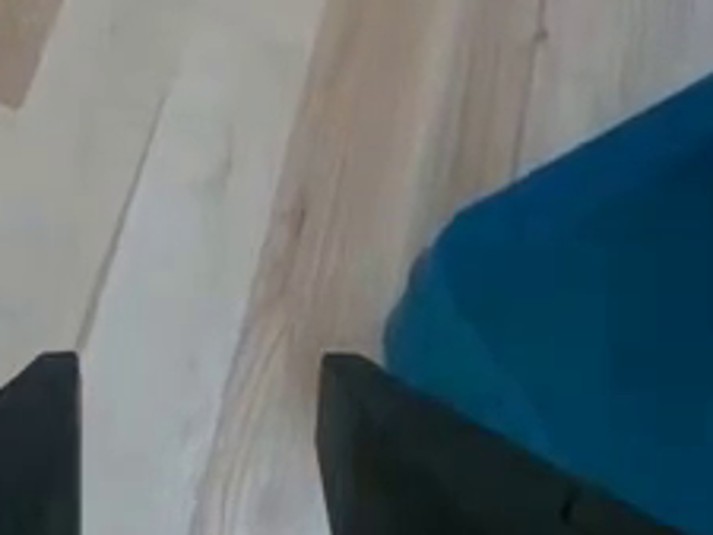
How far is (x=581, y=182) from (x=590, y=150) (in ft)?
0.08

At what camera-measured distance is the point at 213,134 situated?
33.8 centimetres

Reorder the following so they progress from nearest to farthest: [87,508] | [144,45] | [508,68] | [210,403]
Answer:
[87,508], [210,403], [144,45], [508,68]

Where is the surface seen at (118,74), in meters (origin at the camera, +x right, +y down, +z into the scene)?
(-0.078, -0.064, 0.335)

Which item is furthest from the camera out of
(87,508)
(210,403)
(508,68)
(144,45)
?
(508,68)

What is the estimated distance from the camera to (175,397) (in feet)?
1.00

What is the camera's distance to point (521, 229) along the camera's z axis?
33.1 centimetres

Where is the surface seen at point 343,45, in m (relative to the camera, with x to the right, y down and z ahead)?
(-0.005, -0.077, 0.365)

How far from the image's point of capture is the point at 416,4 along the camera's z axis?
0.38 m

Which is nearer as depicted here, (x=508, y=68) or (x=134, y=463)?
(x=134, y=463)

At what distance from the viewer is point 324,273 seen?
33.4 centimetres

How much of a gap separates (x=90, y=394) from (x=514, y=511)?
23.9 cm

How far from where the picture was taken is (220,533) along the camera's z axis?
11.67 inches

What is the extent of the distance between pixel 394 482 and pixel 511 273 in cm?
26.8

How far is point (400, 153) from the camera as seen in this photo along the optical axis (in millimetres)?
356

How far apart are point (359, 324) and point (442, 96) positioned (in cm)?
9.0

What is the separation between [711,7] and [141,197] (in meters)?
0.23

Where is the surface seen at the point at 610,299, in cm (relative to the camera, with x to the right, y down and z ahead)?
(7.8, 1.0, 36.0)

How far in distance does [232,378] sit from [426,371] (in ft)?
0.19

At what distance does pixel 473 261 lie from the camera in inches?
13.01

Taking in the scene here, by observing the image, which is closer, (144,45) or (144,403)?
(144,403)

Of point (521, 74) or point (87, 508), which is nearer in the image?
point (87, 508)

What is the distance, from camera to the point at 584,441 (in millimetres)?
340
